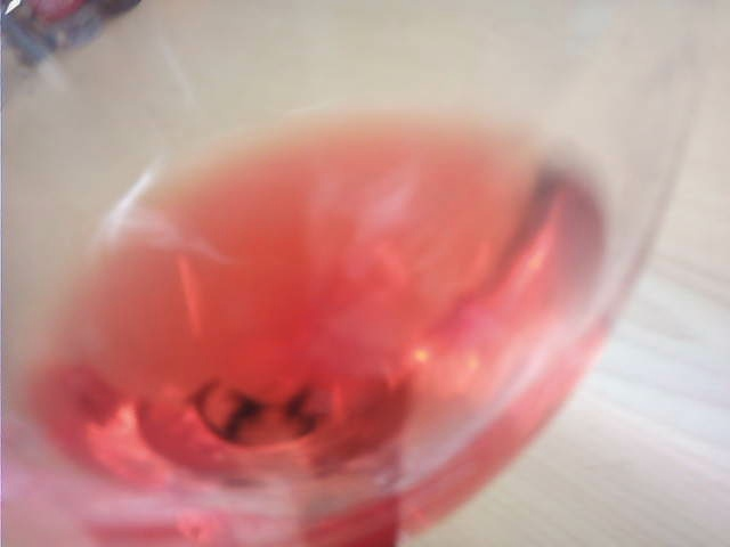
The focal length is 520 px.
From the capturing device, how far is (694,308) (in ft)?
0.710

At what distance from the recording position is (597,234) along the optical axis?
25.6 cm

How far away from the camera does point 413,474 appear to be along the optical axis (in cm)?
19.9

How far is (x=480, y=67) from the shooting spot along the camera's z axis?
14.89 inches

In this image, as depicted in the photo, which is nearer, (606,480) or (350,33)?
(606,480)

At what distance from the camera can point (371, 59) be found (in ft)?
1.416

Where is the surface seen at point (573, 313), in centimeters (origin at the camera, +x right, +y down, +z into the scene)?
(9.1, 1.9, 23.4)

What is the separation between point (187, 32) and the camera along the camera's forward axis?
60.9cm

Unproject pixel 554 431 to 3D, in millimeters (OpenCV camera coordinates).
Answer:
(71, 62, 202)

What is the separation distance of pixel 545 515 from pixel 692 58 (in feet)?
0.942

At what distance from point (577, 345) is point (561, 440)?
46mm

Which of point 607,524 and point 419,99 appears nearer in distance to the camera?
point 607,524

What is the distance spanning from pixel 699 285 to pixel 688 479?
8.5cm

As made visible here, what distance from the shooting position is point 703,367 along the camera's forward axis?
200 millimetres

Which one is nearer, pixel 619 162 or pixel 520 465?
pixel 520 465

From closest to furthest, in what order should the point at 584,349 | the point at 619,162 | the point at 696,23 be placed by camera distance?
1. the point at 584,349
2. the point at 619,162
3. the point at 696,23

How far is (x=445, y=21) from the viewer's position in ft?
1.440

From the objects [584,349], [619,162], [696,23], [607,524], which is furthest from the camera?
[696,23]

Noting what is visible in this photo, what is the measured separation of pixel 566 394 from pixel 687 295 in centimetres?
6.7

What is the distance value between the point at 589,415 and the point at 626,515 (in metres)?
0.037

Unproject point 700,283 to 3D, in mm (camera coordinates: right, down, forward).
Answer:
(140, 5, 222)

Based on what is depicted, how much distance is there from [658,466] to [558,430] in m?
0.035

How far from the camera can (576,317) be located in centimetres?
23.3
